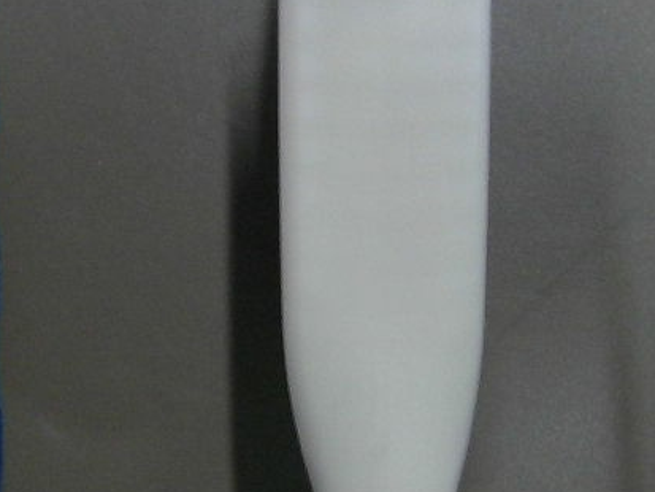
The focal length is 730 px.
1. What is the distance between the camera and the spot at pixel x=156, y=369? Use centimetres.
22.4
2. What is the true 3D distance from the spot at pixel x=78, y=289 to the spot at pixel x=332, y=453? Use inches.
4.7
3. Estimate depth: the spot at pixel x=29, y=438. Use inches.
8.9
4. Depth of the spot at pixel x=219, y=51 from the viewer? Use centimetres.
21.8
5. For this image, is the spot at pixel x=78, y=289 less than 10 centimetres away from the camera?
No.
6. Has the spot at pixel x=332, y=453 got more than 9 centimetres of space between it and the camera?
Yes.
